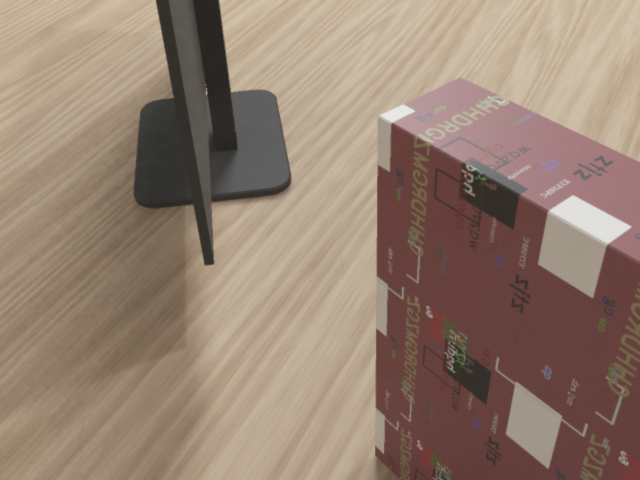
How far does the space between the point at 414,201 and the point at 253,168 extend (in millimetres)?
473

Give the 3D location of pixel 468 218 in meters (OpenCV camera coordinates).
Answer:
(0.070, -0.010, 0.361)

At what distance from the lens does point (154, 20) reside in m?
1.18

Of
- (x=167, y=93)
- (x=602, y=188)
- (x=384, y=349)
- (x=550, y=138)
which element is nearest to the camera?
(x=602, y=188)

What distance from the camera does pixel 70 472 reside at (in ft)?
1.86

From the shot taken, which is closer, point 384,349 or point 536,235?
point 536,235

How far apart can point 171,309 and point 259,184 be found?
188 millimetres

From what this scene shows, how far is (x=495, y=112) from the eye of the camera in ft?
1.25

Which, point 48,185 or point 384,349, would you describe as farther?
point 48,185

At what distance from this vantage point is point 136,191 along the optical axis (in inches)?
32.24

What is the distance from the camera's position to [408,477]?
53.8 centimetres

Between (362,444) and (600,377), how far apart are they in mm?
272

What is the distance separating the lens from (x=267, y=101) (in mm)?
954

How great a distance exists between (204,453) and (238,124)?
451mm

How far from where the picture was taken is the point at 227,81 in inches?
32.19

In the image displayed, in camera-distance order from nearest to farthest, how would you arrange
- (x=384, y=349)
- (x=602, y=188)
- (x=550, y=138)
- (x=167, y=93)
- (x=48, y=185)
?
(x=602, y=188) < (x=550, y=138) < (x=384, y=349) < (x=48, y=185) < (x=167, y=93)

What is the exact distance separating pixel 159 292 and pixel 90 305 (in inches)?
2.47

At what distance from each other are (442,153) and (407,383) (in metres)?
0.18

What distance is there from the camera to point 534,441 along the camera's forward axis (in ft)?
1.30

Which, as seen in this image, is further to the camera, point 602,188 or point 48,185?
point 48,185

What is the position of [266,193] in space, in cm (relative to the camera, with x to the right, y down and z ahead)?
(-5.7, -4.9, 81.6)

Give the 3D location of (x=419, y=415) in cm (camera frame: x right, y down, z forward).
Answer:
(6.3, 11.1, 48.5)

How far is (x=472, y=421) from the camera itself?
438 mm
